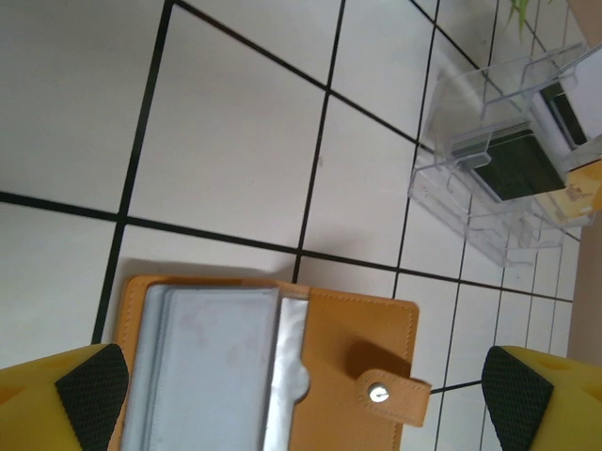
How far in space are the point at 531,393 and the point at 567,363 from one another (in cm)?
1.1

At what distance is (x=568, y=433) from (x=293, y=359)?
15.2 cm

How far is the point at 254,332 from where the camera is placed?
0.609ft

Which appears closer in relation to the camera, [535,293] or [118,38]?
[118,38]

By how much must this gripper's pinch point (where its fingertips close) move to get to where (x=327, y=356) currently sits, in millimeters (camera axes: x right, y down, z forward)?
(14, 36, 108)

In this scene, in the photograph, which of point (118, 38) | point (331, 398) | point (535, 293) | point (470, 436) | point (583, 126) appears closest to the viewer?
point (118, 38)

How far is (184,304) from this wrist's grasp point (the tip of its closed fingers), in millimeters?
86

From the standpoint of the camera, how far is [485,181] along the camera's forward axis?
0.964ft

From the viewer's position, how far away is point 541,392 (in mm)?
73

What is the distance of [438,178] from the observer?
1.022ft

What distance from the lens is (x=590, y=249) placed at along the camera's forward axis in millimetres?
626

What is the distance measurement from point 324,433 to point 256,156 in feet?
0.51

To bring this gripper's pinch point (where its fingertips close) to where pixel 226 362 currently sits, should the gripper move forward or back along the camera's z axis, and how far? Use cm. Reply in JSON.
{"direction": "forward", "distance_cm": 8.4}

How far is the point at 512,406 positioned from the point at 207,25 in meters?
0.19

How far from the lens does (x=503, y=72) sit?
384 mm

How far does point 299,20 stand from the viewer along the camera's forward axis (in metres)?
0.21

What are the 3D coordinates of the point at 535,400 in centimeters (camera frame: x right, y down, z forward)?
(4.8, 3.5, 7.4)

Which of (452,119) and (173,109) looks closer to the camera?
(173,109)

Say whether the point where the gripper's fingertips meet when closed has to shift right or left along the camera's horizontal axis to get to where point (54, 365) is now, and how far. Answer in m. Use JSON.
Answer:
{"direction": "left", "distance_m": 0.054}

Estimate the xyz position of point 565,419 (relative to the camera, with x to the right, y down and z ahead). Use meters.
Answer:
(0.048, 0.034, 0.066)

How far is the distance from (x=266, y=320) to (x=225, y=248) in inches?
1.68

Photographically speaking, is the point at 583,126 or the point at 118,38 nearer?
the point at 118,38

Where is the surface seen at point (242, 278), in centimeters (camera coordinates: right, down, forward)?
(-3.0, 2.6, 19.3)

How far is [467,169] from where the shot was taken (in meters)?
0.28

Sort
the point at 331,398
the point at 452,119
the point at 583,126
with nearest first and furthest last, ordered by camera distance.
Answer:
1. the point at 331,398
2. the point at 583,126
3. the point at 452,119

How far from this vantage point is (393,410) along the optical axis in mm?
185

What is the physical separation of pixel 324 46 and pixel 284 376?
0.629 feet
